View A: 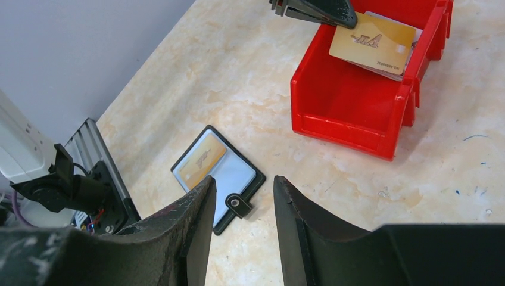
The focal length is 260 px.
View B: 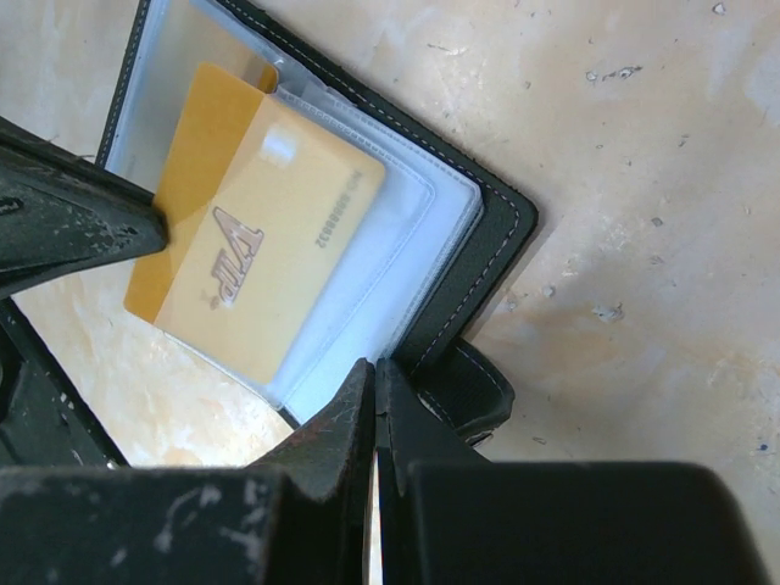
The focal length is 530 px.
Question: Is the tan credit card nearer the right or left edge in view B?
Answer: left

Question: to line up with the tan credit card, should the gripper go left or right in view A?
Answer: right

